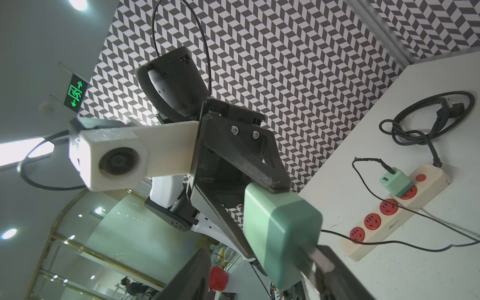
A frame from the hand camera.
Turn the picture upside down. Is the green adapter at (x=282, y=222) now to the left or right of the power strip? Right.
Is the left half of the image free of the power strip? Yes.
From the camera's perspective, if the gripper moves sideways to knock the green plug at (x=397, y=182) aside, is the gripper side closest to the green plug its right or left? Right.
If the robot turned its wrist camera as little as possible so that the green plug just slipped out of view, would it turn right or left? Left.
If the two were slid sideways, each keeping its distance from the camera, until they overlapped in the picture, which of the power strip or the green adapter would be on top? The green adapter.
